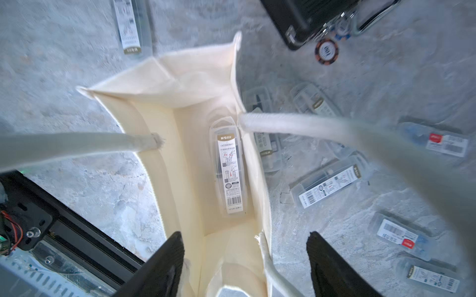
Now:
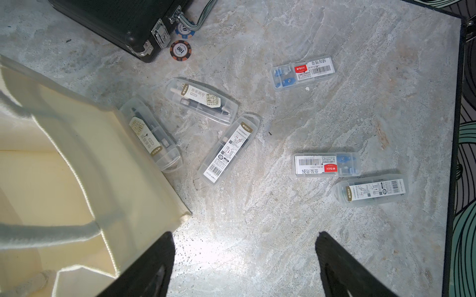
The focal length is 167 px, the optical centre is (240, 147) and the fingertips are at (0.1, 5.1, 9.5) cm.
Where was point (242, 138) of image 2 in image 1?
[347, 180]
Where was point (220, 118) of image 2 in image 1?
[332, 147]
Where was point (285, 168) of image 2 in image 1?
[365, 220]
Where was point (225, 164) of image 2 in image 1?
[321, 196]
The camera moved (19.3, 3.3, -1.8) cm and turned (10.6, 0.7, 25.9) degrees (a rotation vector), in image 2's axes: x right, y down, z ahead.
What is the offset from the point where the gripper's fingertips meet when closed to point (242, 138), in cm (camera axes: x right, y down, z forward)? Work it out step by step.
Same point in image 1: (347, 180)
Lens distortion: small
Without the rotation = (347, 180) rotated by (-10.6, -0.7, -25.9) degrees = (358, 160)
Parallax in x = 358 - 242 = 116 px
Pixels from centre = 358 - 240 = 118 px
Depth = (focal length · move right - pixels from centre · move ahead) / parallax = (167 · 19.3 - 118 · (-1.8)) / 116 = (3223.1 - (-212.4)) / 116 = 3435.5 / 116 = 29.6 cm
Right of the camera ≈ 0.3 cm
Down from the camera ≈ -1.4 cm
Offset = (right, down, depth) - fingertips = (0.3, -1.4, 29.6) - (0.1, 5.1, 9.5) = (0.2, -6.5, 20.1) cm
Would closing now pinch that exact spot? no
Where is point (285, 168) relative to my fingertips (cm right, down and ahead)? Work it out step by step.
Same point in image 1: (365, 220)
Lens distortion: small
Without the rotation = (365, 220) rotated by (-10.6, -0.7, -25.9) degrees = (398, 190)
Parallax in x = 398 - 285 = 113 px
Pixels from centre = 398 - 240 = 158 px
Depth = (focal length · move right - pixels from centre · move ahead) / parallax = (167 · 19.3 - 158 · (-1.8)) / 113 = (3223.1 - (-284.4)) / 113 = 3507.5 / 113 = 31.0 cm
Right of the camera ≈ 8.4 cm
Down from the camera ≈ 3.6 cm
Offset = (right, down, depth) - fingertips = (8.4, 3.6, 31.0) - (0.1, 5.1, 9.5) = (8.3, -1.5, 21.5) cm
Would closing now pinch that exact spot? no
